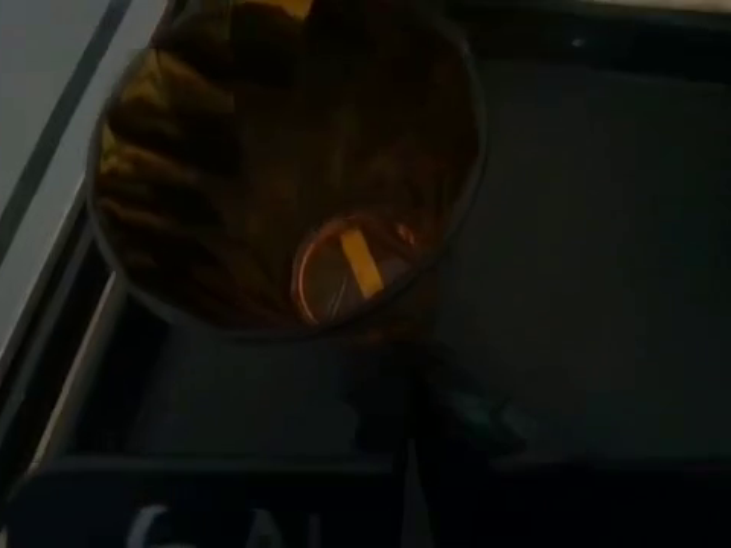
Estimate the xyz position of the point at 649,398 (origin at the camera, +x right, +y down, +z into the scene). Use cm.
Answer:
(10.1, 4.4, 17.2)

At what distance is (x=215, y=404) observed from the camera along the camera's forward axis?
20.0cm

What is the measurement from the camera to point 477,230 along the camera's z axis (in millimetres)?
200

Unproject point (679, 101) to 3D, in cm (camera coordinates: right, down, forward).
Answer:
(12.8, -7.1, 19.9)

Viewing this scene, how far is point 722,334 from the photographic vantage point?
173mm

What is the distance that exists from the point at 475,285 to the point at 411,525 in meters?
0.092

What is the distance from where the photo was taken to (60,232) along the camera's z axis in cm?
22.1

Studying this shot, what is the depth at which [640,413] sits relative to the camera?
17.1 centimetres

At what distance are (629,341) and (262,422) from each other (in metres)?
0.142

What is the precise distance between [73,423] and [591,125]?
240 millimetres

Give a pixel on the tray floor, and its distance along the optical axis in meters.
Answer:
(641, 274), 0.184 meters

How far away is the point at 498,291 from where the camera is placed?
192 millimetres

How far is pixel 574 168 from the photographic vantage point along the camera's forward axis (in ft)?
0.654

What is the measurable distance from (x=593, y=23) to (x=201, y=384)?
219 millimetres

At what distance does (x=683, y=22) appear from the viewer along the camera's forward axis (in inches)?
7.49
